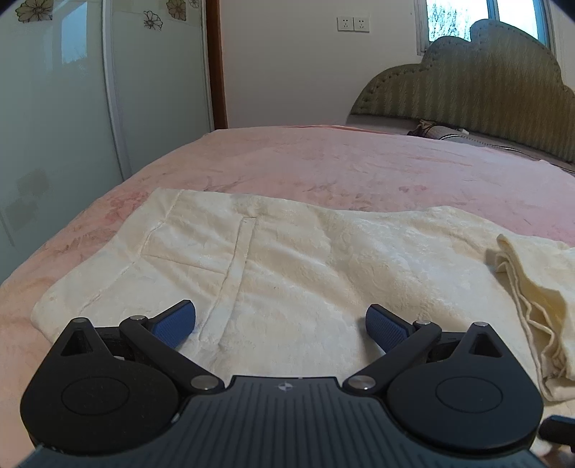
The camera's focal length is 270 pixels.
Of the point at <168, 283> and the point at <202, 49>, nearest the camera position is the point at <168, 283>.
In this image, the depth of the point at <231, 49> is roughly 1.3 metres.
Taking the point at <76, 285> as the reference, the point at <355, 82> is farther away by 1.1 metres.
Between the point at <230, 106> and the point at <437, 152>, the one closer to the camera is the point at <437, 152>.
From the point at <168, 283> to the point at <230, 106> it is 1.6 metres.
